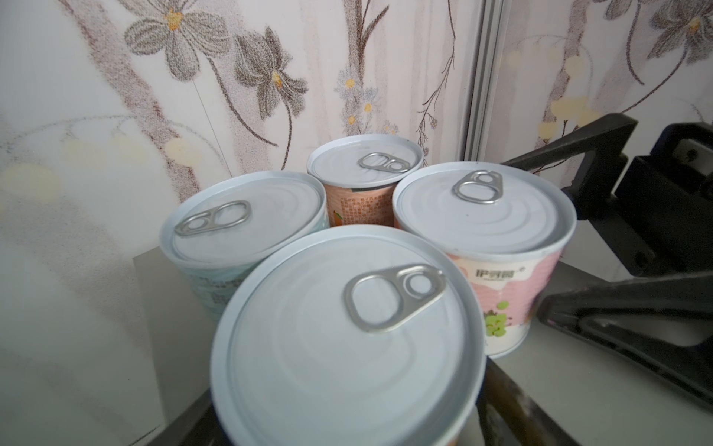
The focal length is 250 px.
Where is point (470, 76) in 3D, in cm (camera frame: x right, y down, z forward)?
(26.6, -33.6, 62.4)

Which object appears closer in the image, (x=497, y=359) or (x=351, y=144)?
(x=497, y=359)

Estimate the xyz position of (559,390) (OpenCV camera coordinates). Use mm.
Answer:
(83, 67, 105)

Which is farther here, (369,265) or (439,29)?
(439,29)

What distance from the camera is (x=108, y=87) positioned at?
0.234m

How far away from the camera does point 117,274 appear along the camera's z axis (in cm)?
28.7

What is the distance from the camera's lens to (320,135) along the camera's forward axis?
15.96 inches

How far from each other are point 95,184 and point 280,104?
0.216 metres

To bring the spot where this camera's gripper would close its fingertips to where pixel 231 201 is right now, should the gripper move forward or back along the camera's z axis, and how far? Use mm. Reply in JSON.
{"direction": "forward", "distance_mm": 32}

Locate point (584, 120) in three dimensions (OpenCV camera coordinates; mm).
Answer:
(455, -192, 514)

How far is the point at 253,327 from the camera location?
0.069 meters

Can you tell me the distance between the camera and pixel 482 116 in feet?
2.136

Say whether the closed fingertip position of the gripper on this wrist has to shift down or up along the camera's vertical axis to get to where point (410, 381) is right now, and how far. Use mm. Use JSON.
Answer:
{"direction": "up", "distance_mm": 17}

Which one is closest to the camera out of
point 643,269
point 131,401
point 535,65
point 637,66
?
point 643,269

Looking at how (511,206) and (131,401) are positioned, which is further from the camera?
(131,401)

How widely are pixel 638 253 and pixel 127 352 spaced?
51.7cm

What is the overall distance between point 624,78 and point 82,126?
0.781 metres

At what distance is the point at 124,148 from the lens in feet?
0.839

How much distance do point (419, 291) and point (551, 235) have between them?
2.18 inches

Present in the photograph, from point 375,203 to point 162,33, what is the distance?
0.941ft

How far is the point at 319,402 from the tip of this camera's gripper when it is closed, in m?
0.043

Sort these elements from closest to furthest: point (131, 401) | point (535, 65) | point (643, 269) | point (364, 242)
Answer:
point (364, 242) < point (643, 269) < point (131, 401) < point (535, 65)

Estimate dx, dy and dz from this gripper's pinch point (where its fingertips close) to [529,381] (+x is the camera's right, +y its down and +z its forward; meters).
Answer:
(0.073, 0.015, 0.015)

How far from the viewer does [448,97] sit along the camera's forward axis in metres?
0.597

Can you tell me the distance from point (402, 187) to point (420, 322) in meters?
0.071

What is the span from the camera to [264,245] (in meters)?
0.100

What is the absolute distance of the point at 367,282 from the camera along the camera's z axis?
0.081 meters
